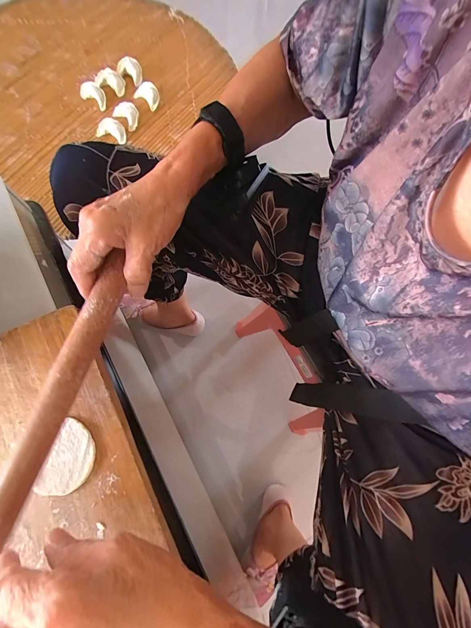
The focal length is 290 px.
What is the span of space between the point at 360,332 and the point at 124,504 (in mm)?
249

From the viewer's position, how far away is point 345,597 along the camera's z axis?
251 millimetres

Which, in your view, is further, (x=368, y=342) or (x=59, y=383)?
(x=368, y=342)

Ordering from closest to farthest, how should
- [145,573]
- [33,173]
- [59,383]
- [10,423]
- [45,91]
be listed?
[145,573] → [59,383] → [10,423] → [33,173] → [45,91]

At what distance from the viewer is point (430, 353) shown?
20.6cm

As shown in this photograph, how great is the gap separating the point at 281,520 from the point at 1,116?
3.167 ft

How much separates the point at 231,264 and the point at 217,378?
0.440m

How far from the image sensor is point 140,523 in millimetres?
237

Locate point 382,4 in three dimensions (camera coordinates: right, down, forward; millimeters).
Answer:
(93, -195, 183)

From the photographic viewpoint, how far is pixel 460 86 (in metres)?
0.149

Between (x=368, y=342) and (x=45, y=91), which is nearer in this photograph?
(x=368, y=342)

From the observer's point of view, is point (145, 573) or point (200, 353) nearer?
point (145, 573)

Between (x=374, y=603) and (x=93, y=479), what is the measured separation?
260 mm

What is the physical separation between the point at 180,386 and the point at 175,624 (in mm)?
567

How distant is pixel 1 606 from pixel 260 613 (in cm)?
62.3

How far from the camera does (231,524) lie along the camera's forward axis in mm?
628

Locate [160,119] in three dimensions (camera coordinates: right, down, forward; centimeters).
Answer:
(-15.2, -39.2, 58.6)

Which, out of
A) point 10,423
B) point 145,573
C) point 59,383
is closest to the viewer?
point 145,573

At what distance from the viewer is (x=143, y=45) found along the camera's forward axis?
633 mm

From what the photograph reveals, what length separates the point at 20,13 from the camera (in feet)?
2.264

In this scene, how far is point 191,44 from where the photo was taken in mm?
630

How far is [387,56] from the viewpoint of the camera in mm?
192

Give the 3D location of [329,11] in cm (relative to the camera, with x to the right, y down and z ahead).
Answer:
(7.3, -23.4, 22.5)
